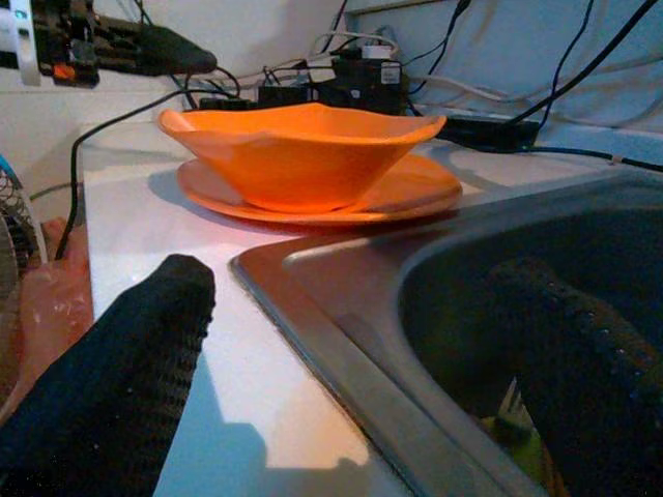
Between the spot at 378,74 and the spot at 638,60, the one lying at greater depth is the spot at 378,74.
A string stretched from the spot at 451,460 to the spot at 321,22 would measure 33.7 inches.
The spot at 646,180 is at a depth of 15.2 inches.
